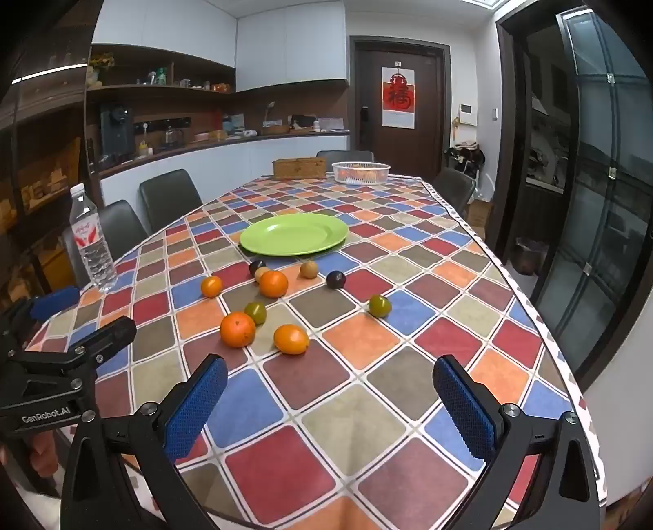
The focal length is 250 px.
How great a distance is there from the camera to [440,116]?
1.959 m

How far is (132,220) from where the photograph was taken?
0.796 m

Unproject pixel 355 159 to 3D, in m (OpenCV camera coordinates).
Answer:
(0.153, -0.738, 1.397)

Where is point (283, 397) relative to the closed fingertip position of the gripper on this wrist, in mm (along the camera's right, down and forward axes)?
(-45, 71, 82)

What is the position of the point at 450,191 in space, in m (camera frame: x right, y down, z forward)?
(0.437, -0.328, 0.802)

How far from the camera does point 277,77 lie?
1610mm

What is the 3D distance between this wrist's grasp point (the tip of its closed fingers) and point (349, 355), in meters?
0.134

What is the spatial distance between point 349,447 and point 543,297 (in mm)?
1644

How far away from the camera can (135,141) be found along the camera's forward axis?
1078mm

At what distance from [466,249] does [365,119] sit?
7.488 ft

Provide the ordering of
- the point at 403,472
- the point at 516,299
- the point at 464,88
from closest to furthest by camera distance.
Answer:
the point at 403,472, the point at 516,299, the point at 464,88

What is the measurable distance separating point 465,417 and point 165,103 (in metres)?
2.262

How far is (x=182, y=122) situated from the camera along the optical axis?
1.515m

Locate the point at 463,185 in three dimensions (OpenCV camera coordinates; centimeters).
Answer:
(44.7, -32.2, 72.1)

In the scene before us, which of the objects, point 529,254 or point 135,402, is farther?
point 529,254

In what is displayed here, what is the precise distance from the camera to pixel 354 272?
0.395m

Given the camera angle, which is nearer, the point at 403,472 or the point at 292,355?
the point at 403,472

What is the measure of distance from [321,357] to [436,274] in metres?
0.246

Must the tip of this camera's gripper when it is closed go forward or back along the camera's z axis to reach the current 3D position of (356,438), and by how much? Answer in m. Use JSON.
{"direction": "forward", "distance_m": 0.048}

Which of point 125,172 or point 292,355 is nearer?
point 292,355

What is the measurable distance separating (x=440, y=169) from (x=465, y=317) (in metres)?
2.407

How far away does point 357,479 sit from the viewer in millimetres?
146

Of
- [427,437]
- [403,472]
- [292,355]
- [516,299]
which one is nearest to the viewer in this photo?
[403,472]

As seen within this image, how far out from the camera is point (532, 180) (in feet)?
4.856

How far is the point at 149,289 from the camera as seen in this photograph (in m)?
0.361

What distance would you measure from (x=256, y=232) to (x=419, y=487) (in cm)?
51.5

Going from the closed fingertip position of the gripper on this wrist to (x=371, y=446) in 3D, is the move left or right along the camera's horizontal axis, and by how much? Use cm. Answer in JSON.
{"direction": "right", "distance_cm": 3.2}
